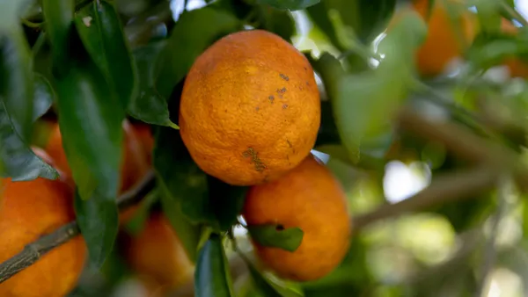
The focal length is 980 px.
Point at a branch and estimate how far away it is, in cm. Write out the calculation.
Pixel: (435, 194)
Edges: (352, 224), (496, 173)
Size in pixels = √((496 - 352)² + (224 - 173)²) = 153 px
Actual size ≈ 11.2 cm
Depth = focal length · actual size / size in pixels = 980 · 11.2 / 153 = 71.7 cm
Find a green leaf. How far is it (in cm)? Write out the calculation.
Pixel: (373, 89)
Edges: (343, 143), (414, 13)
Size in pixels = √((414 - 343)² + (143 - 13)²) = 148 px
Actual size ≈ 5.6 cm
Depth = focal length · actual size / size in pixels = 980 · 5.6 / 148 = 37.1 cm
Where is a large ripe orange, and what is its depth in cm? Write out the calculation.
Pixel: (249, 109)
Edges: (233, 183), (267, 32)
Size in pixels = √((267 - 233)² + (183 - 32)²) = 155 px
Actual size ≈ 7.3 cm
Depth = focal length · actual size / size in pixels = 980 · 7.3 / 155 = 46.2 cm
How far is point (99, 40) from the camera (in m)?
0.444
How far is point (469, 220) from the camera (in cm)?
78.9
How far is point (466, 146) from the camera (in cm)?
74.6
